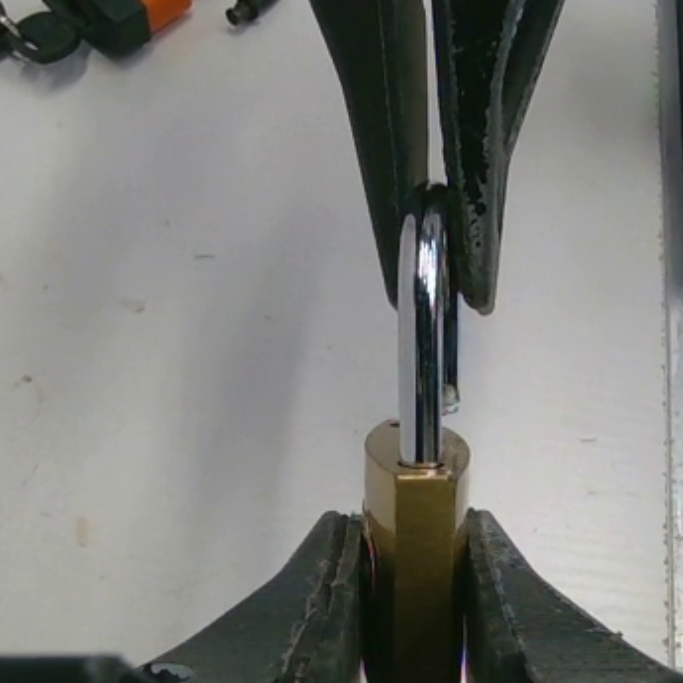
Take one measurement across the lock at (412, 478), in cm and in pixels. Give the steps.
Physical size ≈ 1.6 cm
Opposite edges: (364, 478), (465, 479)
Size in pixels = √((465 − 364)² + (479 − 478)²) = 101 px
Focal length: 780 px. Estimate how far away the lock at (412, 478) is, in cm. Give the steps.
Distance from the camera = focal length × physical size ÷ size in pixels = 780 × 1.6 ÷ 101 = 12.4 cm
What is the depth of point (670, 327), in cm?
28.6
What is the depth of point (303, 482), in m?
0.246
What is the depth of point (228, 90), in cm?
30.6
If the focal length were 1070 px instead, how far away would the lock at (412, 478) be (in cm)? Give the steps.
Distance from the camera = focal length × physical size ÷ size in pixels = 1070 × 1.6 ÷ 101 = 17.0 cm
